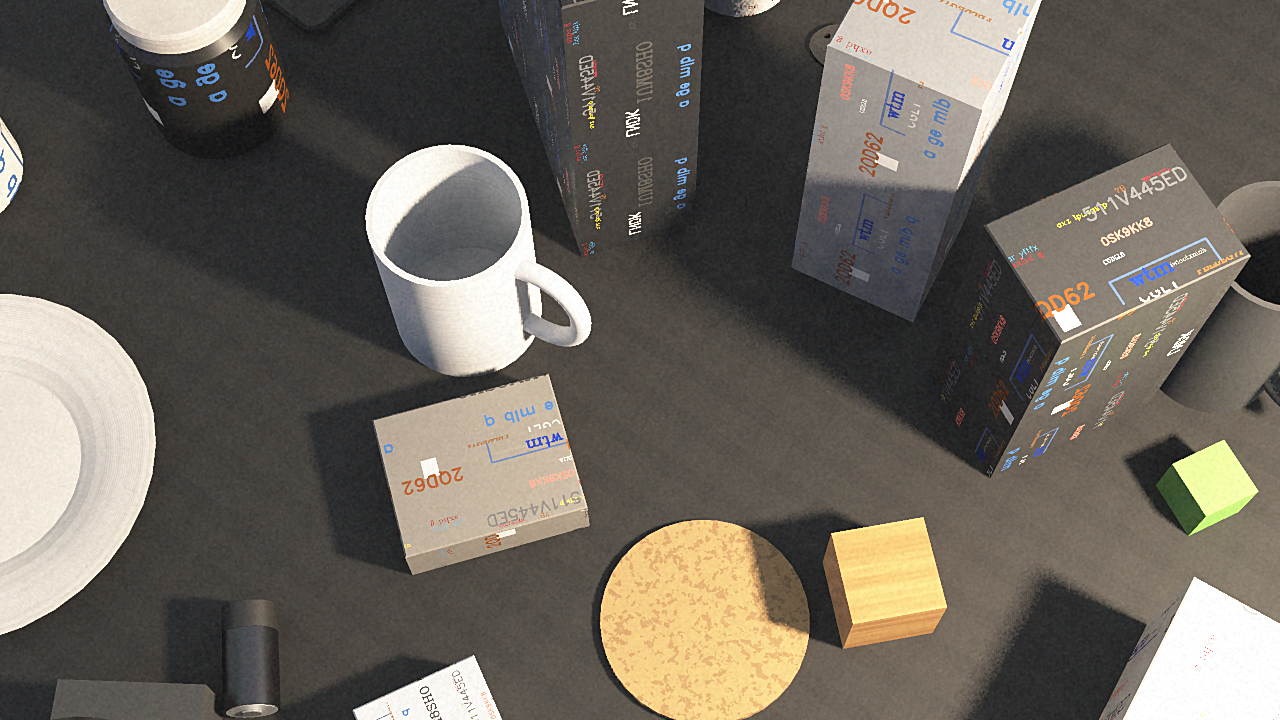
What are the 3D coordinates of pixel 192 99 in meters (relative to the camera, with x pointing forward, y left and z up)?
(0.847, 0.228, 0.132)

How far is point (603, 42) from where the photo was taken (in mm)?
712

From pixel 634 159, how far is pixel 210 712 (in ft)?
1.068

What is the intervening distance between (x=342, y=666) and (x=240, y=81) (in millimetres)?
301

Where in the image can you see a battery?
[250, 658]

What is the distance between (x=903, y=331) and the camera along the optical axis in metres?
0.861

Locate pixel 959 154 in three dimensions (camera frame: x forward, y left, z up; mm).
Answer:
(715, -137, 88)

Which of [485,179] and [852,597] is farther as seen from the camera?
[485,179]

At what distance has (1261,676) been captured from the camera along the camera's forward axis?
70.7cm

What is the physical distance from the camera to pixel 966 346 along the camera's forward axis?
78.3 cm

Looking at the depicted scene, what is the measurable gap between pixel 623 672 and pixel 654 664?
15mm

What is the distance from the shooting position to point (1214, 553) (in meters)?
0.810

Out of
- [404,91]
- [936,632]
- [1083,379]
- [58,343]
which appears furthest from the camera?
[404,91]

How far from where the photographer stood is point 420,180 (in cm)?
80.7

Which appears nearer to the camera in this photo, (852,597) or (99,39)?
(852,597)

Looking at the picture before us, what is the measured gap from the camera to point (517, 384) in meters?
0.819

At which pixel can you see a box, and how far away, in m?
(904,140), 0.726 m

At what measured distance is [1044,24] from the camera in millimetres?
939

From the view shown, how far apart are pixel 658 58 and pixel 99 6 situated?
15.25 inches
